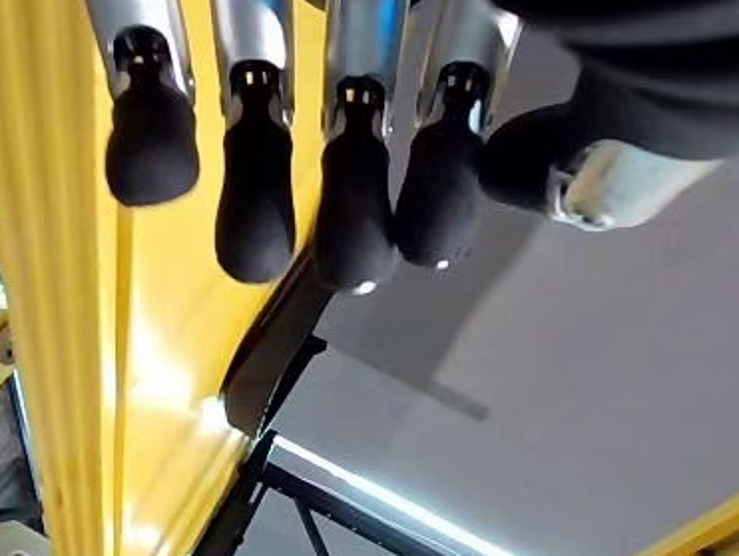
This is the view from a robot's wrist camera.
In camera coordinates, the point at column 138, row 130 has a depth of 0.103 m.
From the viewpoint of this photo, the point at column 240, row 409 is 0.547 m away.
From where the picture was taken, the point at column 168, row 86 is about 0.108 m away.
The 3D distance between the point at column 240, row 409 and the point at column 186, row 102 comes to 0.467 m.
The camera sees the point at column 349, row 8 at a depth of 0.106 m.
